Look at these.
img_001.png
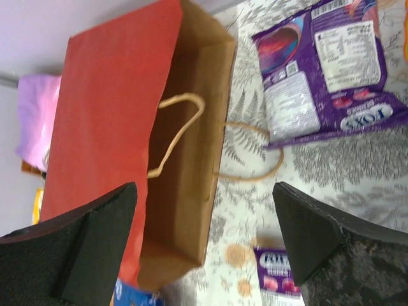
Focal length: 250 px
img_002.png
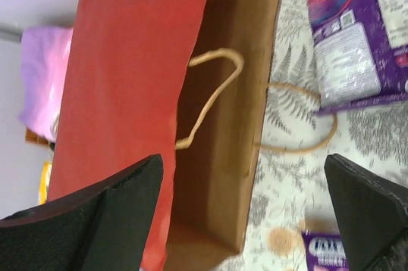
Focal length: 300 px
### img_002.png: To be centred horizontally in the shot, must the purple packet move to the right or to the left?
Left

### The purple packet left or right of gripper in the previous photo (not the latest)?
Right

